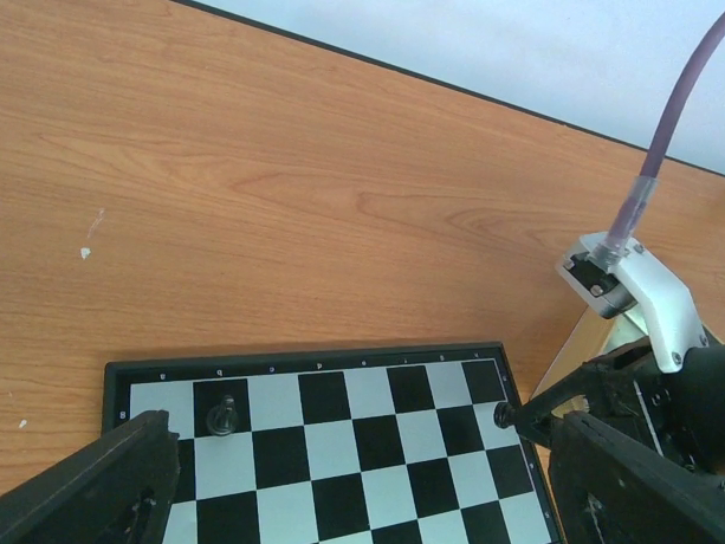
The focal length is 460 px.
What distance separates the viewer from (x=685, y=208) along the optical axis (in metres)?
0.626

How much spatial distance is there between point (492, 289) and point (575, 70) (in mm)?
346

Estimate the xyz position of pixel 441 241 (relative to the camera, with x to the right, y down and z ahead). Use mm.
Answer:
(72, -27, 422)

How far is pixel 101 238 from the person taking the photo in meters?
0.304

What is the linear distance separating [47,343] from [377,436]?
0.669 ft

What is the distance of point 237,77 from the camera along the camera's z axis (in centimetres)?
42.3

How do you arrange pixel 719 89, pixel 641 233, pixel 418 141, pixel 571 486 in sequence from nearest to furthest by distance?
pixel 571 486
pixel 418 141
pixel 641 233
pixel 719 89

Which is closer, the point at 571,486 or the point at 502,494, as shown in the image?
the point at 571,486

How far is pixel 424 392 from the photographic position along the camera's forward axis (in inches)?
12.66

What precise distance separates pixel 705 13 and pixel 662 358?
20.32 inches

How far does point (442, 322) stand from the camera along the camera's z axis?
0.379m

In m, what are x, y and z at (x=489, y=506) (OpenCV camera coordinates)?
(0.083, 0.153, 0.300)

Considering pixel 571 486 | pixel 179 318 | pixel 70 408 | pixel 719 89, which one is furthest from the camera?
pixel 719 89

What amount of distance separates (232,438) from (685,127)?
0.745m

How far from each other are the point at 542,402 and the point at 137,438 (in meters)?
0.236

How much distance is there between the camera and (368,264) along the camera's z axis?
0.378 m

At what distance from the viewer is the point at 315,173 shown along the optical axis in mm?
403

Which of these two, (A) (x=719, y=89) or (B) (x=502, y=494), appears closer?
(B) (x=502, y=494)

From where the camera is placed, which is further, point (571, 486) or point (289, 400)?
point (289, 400)

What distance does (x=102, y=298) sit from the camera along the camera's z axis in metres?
0.286

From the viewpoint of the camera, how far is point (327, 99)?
456mm

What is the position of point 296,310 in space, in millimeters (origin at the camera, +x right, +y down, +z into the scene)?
(-48, 28, 334)

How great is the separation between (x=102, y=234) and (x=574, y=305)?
1.344 ft
